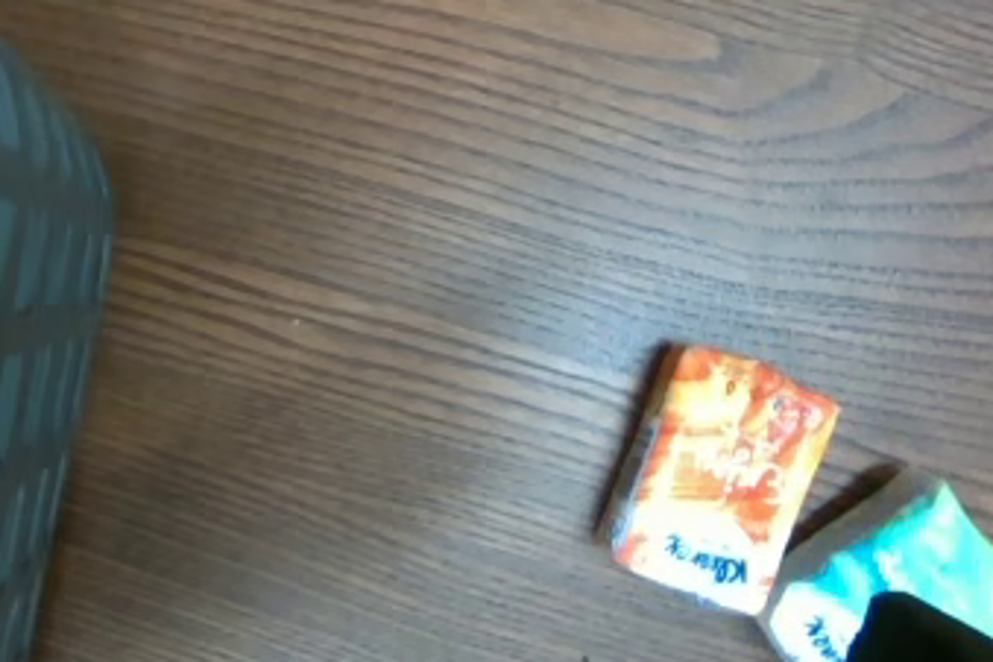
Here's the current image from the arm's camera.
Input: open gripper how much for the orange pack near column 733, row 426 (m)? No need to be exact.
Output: I'd say 0.06m.
